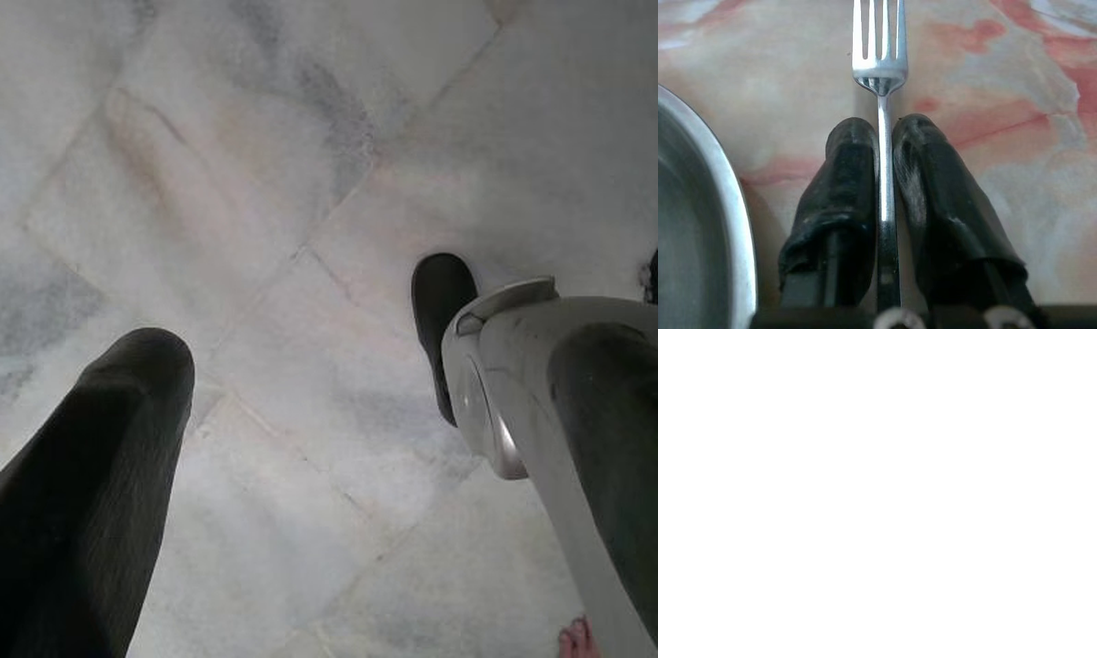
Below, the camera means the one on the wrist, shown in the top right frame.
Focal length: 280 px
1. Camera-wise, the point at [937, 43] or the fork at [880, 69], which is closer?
fork at [880, 69]
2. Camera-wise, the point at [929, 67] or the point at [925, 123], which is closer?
point at [925, 123]
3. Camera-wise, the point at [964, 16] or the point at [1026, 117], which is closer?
point at [1026, 117]
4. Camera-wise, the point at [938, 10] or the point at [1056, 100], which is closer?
point at [1056, 100]
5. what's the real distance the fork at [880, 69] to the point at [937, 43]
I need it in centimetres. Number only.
7
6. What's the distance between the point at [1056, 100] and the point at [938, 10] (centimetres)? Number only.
10
